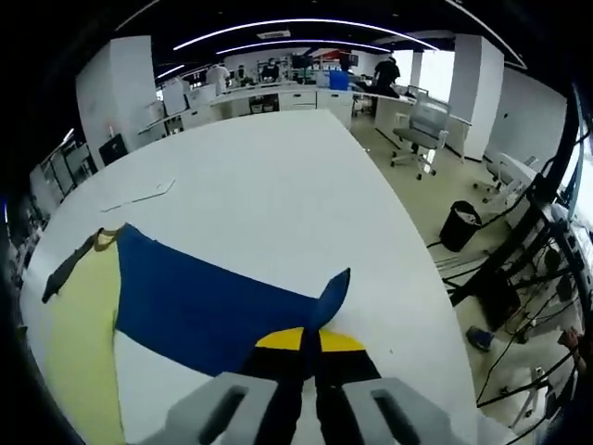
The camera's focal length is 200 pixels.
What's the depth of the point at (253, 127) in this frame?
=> 60.3 cm
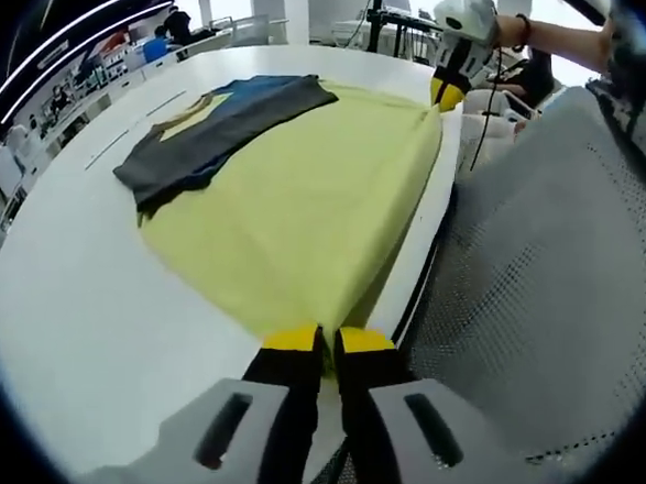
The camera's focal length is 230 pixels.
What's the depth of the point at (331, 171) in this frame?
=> 20.3 cm
